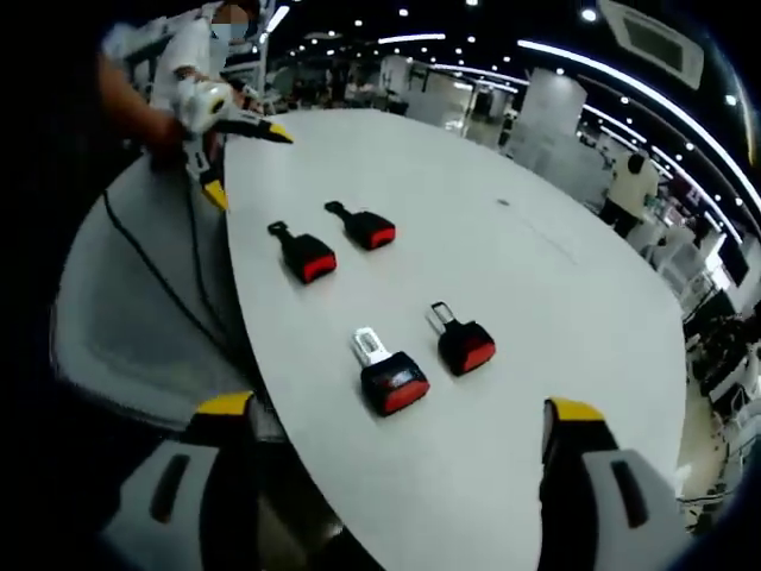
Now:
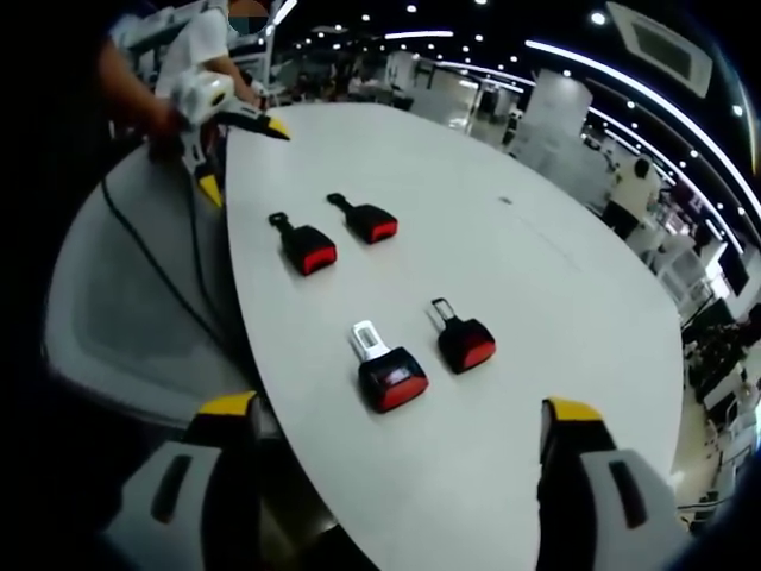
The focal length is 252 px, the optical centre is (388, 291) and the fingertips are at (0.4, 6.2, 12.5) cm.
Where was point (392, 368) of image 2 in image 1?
[394, 372]
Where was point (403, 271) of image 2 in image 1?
[403, 276]
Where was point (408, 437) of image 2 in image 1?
[411, 439]
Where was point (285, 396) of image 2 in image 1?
[289, 402]
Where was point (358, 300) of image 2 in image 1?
[358, 306]
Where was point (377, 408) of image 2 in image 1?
[380, 412]
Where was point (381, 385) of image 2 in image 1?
[383, 389]
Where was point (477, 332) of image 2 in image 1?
[476, 334]
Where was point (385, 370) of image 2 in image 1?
[387, 374]
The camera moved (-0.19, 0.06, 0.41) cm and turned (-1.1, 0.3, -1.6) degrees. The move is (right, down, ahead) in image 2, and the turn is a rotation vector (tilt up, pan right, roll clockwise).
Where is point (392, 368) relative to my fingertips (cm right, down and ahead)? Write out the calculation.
Same point in image 1: (394, 372)
Lens distortion: small
Without the rotation = (394, 372) rotated by (1.1, -0.3, 1.6) degrees = (390, 367)
Shift in x = 390 - 392 = -2 px, too small to triangulate
Depth ~ 20.4 cm
Right of the camera ~ 0.4 cm
Down from the camera ~ 6.5 cm
Offset = (right, down, depth) - fingertips = (0.4, 6.5, 20.4) - (0.4, 6.2, 12.5) = (0.0, 0.3, 7.9) cm
If I closed now, would that point be between the fingertips? no
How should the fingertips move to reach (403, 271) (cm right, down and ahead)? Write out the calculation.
Same point in image 1: (403, 276)
Lens distortion: small
Without the rotation = (403, 276) rotated by (1.1, -0.3, 1.6) degrees = (402, 272)
Shift in x = 402 - 403 = -1 px, too small to triangulate
Depth ~ 32.1 cm
Right of the camera = (x - centre x) * depth / focal length = (403 - 388) * 32.1 / 252 = 1.9 cm
Down from the camera = (y - centre y) * depth / focal length = (271 - 291) * 32.1 / 252 = -2.5 cm
Offset = (right, down, depth) - fingertips = (1.9, -2.5, 32.1) - (0.4, 6.2, 12.5) = (1.5, -8.7, 19.6) cm
If I closed now, would that point be between the fingertips? no
